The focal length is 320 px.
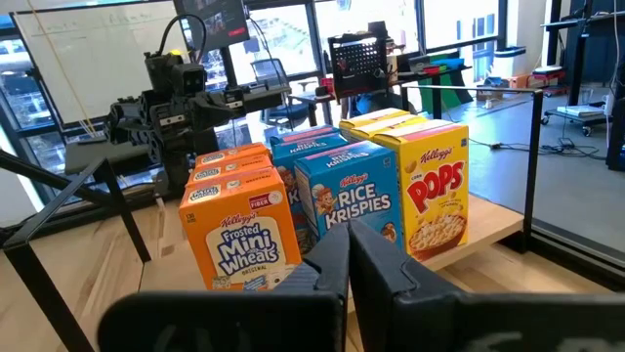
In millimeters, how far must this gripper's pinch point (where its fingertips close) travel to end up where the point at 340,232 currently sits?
17

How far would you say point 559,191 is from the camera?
2152 mm

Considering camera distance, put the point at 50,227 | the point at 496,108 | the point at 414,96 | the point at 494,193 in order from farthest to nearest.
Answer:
the point at 496,108, the point at 414,96, the point at 494,193, the point at 50,227

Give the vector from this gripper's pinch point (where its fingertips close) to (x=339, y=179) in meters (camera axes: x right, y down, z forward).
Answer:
(0.005, -0.016, 0.126)

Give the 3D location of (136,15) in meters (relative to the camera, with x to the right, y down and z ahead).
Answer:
(-1.544, -1.369, 2.667)

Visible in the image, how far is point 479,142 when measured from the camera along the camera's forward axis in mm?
3292

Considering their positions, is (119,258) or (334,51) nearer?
(119,258)

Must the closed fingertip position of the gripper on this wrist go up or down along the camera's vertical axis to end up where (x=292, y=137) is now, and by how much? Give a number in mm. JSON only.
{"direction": "up", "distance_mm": 59}

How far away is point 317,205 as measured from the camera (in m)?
0.236

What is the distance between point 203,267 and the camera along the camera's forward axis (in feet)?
0.734

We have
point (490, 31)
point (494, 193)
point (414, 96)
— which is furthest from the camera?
point (490, 31)

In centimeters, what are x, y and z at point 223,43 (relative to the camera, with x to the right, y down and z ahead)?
(-37.1, -52.0, 123.6)

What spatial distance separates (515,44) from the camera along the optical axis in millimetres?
4914

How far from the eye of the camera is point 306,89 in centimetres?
383.9

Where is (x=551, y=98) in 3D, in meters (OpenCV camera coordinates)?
(3.035, -1.020, 4.096)

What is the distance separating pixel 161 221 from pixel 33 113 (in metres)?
3.491

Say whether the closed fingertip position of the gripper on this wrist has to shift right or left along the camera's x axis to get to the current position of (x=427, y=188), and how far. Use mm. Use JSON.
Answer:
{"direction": "right", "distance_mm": 85}

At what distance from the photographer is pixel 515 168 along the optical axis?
8.516ft

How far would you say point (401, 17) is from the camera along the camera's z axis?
4168 millimetres

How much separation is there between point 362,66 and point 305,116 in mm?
1035

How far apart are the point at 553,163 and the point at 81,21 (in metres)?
3.996

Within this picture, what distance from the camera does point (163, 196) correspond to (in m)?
0.708

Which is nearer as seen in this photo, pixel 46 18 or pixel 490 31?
pixel 46 18

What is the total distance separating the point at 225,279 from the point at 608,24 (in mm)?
3847

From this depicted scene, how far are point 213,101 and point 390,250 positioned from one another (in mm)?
563

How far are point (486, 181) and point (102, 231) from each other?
2.544m
